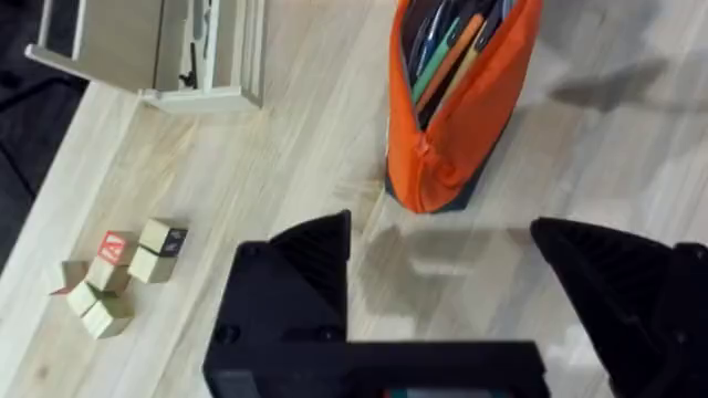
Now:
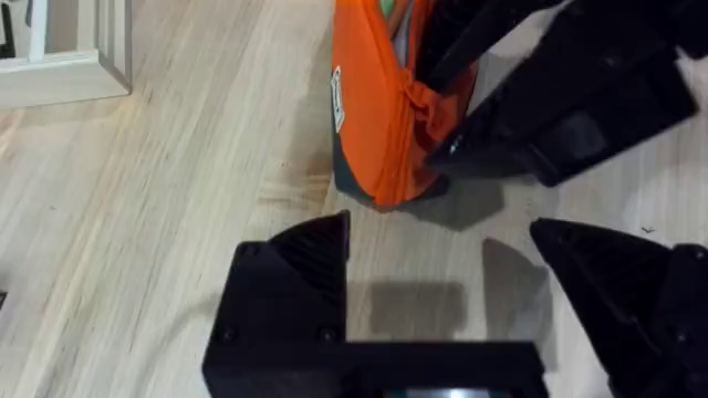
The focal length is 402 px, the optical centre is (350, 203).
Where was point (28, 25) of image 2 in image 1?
[204, 59]
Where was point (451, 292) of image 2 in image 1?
[456, 279]
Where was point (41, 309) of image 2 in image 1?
[204, 242]
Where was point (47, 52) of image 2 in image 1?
[213, 86]
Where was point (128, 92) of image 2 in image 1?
[259, 108]
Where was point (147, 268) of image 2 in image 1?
[261, 228]
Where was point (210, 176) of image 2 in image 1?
[304, 172]
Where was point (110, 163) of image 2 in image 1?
[245, 156]
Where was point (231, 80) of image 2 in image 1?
[325, 102]
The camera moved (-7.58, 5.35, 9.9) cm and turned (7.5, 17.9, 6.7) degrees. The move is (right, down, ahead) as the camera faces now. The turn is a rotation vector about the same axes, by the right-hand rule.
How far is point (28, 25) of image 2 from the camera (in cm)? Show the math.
Same point in image 1: (204, 59)
Lens distortion: small
Without the rotation = (204, 59) rotated by (-7.5, -17.9, -6.7) degrees = (31, 123)
Parallax in y = 123 - 25 = 98 px
Pixels from centre = 123 - 203 = -80 px
Depth = (focal length * move down - pixels from centre * move ahead) / parallax = (402 * 5.35 - (-80) * 9.9) / 98 = (2150.7 - (-792)) / 98 = 2942.7 / 98 = 30.0 cm
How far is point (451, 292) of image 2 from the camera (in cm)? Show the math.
Same point in image 1: (456, 279)
Lens distortion: small
Without the rotation = (456, 279) rotated by (-7.5, -17.9, -6.7) degrees = (341, 326)
Parallax in x = 341 - 451 = -110 px
Pixels from centre = 341 - 350 = -9 px
Depth = (focal length * move right - pixels from centre * move ahead) / parallax = (402 * (-7.58) - (-9) * 9.9) / (-110) = (-3047.16 - (-89.1)) / (-110) = -2958.06 / (-110) = 26.9 cm
